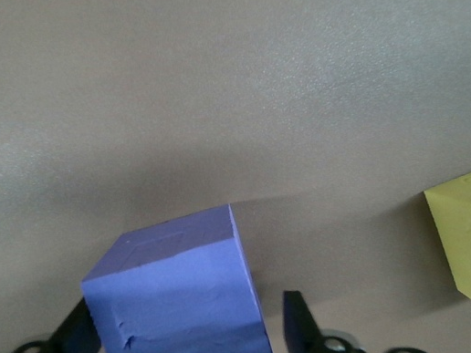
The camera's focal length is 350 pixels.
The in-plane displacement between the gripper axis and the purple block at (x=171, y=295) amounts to 1 cm to the left and 2 cm up.
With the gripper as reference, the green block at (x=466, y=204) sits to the right.
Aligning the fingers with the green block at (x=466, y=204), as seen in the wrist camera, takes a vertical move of 5 cm up.
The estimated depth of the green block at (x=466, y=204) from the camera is 15 cm.
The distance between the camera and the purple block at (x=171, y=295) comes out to 13 cm.
